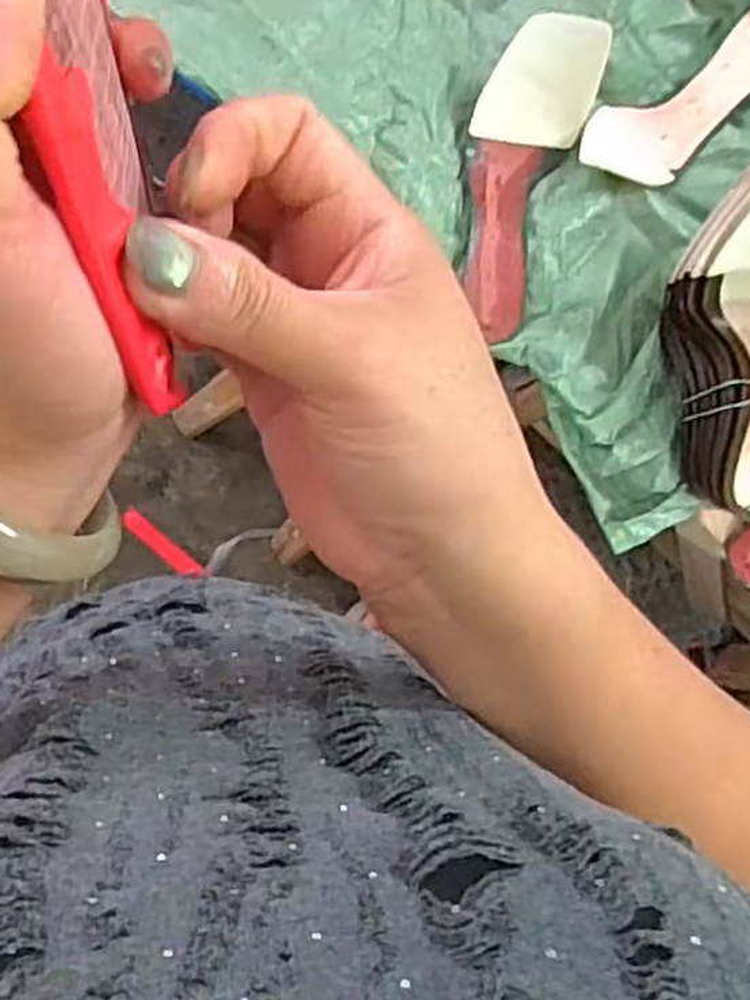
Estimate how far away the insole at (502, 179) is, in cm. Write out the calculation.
Endpoints: (598, 19), (489, 342)
True span ≈ 26.4 cm
Span in pixels = sqrt((598 - 489)^2 + (342 - 19)^2) = 341 px
Focal length ≈ 900 px
Distance from the camera = focal length * true span / span in pixels = 900 * 26.4 / 341 = 69.7 cm
